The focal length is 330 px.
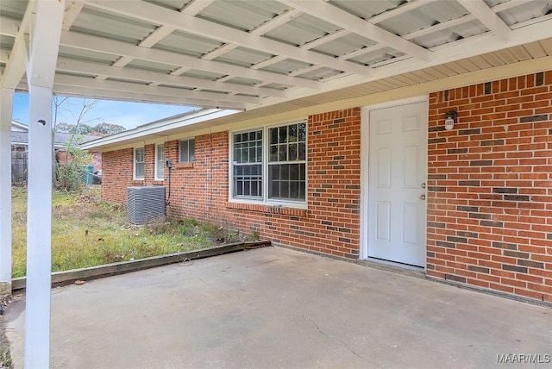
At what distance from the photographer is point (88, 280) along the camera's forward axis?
425 centimetres

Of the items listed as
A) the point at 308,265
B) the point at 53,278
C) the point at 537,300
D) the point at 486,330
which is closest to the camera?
the point at 486,330

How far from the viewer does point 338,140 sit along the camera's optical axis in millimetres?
5234

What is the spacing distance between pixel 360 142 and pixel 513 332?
2.97m

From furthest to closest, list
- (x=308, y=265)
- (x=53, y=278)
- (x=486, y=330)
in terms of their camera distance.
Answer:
1. (x=308, y=265)
2. (x=53, y=278)
3. (x=486, y=330)

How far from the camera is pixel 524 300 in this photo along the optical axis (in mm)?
3418

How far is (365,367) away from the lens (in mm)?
2301

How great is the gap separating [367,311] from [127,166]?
1124 cm

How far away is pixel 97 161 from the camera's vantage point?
26.1m

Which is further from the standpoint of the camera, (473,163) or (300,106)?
(300,106)

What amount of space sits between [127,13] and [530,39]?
332 centimetres

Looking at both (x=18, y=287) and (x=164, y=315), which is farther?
(x=18, y=287)

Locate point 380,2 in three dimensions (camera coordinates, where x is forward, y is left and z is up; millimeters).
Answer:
(2488, -788, 1371)

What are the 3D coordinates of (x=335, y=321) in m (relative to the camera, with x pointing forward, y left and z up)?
(3.03, -0.55, -1.25)

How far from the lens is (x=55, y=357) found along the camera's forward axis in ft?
8.04

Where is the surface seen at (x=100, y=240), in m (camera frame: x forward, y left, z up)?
(6.14, 3.26, -1.03)

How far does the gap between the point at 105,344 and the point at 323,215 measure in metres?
3.62

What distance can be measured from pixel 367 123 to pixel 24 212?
10.8m

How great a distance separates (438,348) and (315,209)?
3220 mm

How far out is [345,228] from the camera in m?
5.14

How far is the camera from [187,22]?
2639 millimetres

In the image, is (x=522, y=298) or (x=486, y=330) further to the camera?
(x=522, y=298)

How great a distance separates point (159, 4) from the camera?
2486mm
